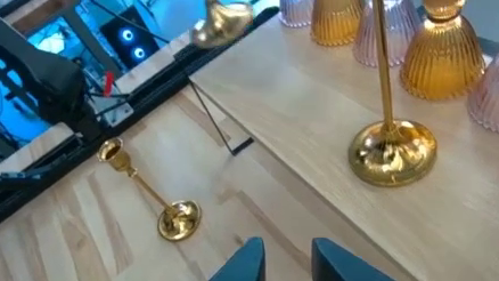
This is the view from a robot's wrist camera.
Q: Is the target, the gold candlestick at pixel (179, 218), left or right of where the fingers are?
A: left
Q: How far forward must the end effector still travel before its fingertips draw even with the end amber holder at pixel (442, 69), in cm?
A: 22.3 centimeters
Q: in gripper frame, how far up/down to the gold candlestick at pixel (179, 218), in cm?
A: down: 15.7 centimeters
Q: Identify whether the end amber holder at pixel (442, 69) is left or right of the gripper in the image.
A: right
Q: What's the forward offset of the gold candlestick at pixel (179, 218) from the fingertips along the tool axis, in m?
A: 0.375 meters
